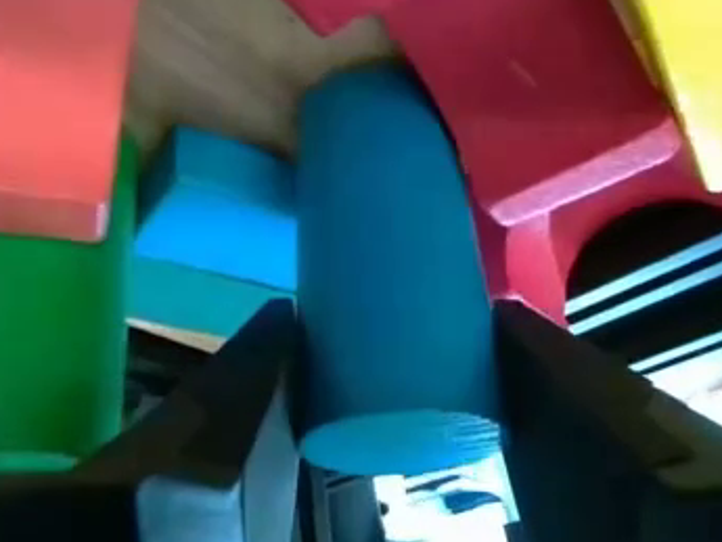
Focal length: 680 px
Operator: I need the length of the blue cylinder at pixel (392, 289). Roughly is fine. Spell it out.
Robot: six centimetres
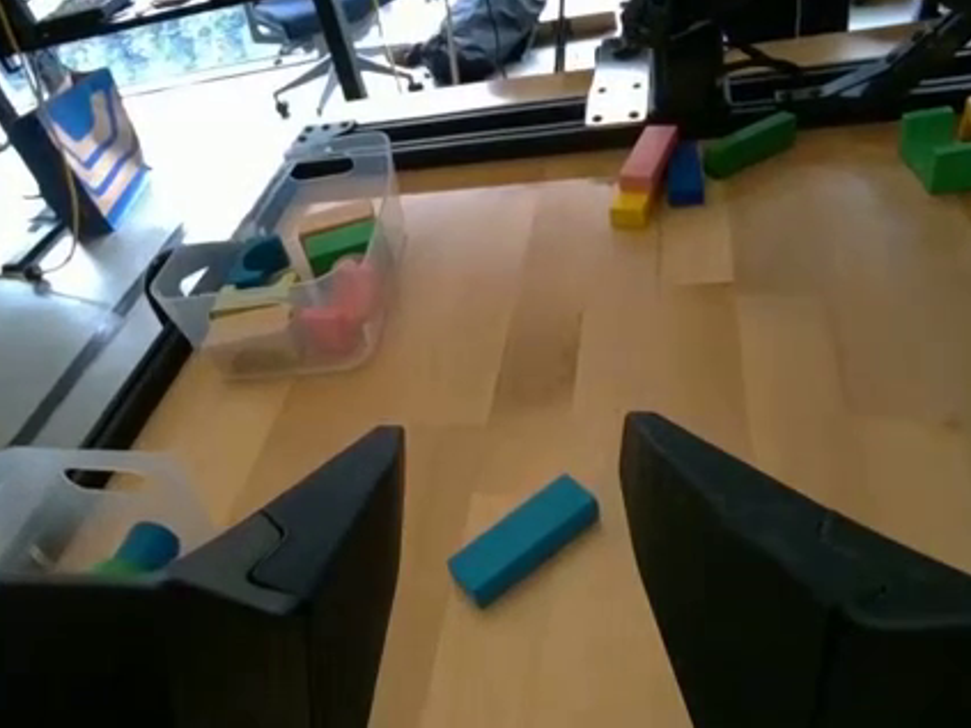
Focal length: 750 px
Operator: I need the length of the blue block at pixel (506, 554). Roughly is fine. Spell it out.
Robot: eight centimetres
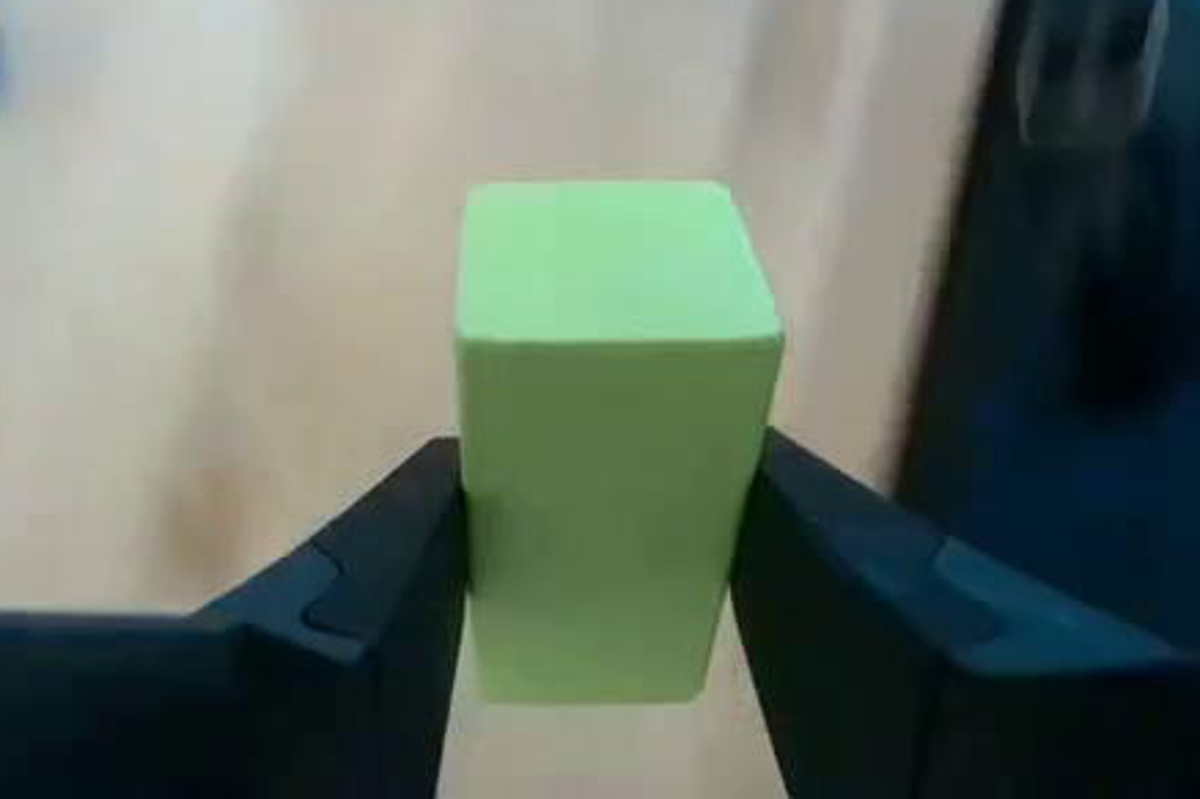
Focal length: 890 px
Operator: I need the length of the green block. Roughly is fine. Spell it out.
Robot: six centimetres
